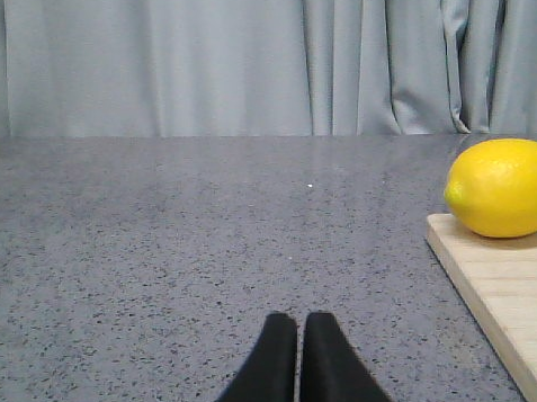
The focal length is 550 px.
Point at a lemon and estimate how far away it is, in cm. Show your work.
Location: (509, 186)
Opposite edges: (508, 139), (508, 237)
Apparent size = 237 - 139 = 98 px
Physical size ~ 6.3 cm
Depth = focal length * physical size / apparent size = 550 * 6.3 / 98 = 35.4 cm
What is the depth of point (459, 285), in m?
0.331
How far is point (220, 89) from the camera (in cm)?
70.4
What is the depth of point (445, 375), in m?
0.266
